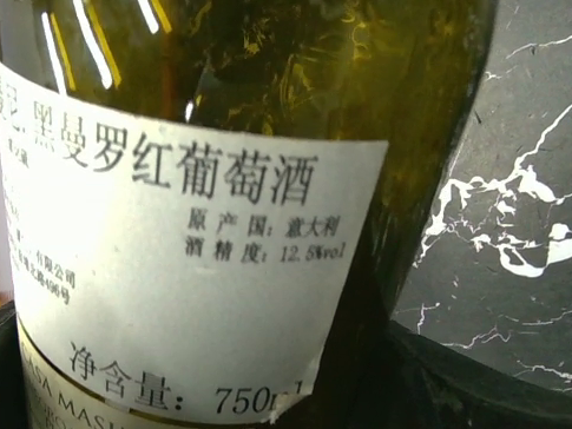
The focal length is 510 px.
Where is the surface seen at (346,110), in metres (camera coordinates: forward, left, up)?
(0.058, -0.006, 0.011)

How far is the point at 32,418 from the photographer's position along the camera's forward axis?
90mm

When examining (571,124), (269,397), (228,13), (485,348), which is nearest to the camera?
(228,13)

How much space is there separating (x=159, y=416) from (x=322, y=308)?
0.093 ft

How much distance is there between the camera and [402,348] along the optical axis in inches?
4.03

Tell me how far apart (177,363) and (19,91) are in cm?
4.0

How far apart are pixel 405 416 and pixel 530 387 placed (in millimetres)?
22

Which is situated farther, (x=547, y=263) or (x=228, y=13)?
(x=547, y=263)

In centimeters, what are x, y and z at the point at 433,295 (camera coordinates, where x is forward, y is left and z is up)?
(30.8, -8.3, -4.7)

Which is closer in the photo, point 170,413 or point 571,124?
point 170,413

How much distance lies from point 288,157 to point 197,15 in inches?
0.69

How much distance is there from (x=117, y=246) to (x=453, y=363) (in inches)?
2.57

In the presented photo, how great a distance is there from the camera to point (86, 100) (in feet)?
0.18

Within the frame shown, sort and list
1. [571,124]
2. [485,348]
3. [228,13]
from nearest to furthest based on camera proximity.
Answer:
[228,13]
[571,124]
[485,348]

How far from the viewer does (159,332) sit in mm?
64

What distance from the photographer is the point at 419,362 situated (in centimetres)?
9.5

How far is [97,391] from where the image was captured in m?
0.07

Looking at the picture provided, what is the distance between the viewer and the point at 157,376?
6.8 centimetres

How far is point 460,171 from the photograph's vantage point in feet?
0.93

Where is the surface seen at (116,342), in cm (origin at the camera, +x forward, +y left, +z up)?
(6.6, 2.3, -1.7)

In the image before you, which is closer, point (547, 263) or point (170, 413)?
point (170, 413)

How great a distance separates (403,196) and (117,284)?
0.127 feet

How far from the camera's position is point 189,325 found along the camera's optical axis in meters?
0.06
